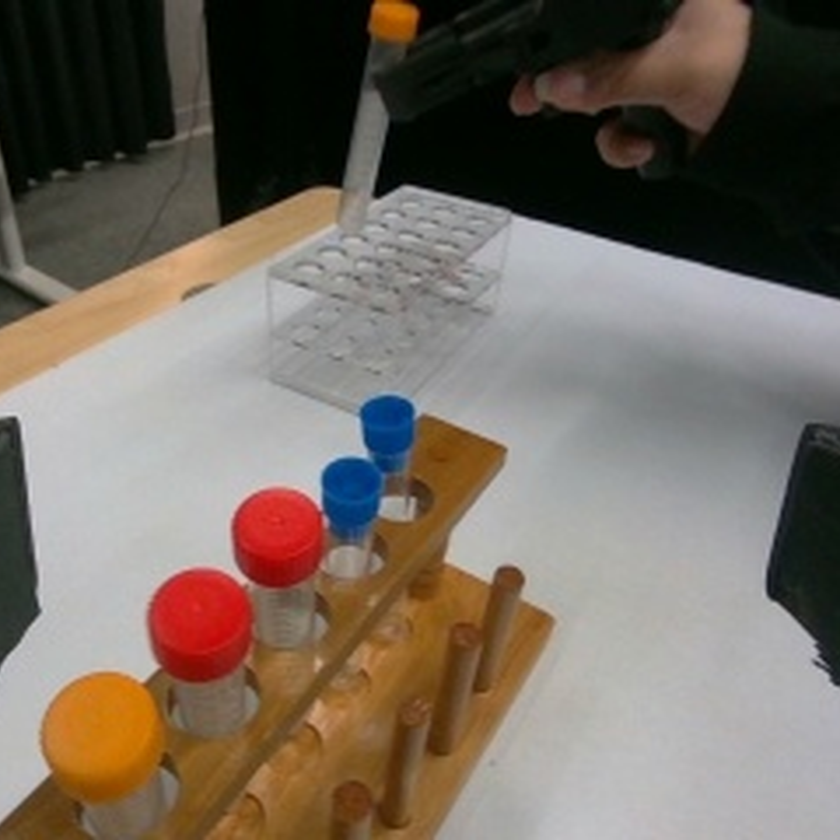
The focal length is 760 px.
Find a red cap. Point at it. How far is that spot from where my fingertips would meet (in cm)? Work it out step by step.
Where the fingertips would meet: pixel (393, 471), depth ~ 11.4 cm
Red cap: pixel (281, 519), depth ~ 17.0 cm
Ahead = object depth - fingertip depth = 17.0 - 11.4 = 5.6 cm
Right of the fingertips ~ -2.0 cm
Down from the fingertips ~ 1.5 cm
Straight-line distance = sqrt(ahead**2 + right**2 + down**2) = sqrt(5.6**2 + (-2.0)**2 + 1.5**2) = 6.1 cm
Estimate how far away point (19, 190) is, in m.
2.34
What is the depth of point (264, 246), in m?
0.65
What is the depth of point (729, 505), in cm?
37.3
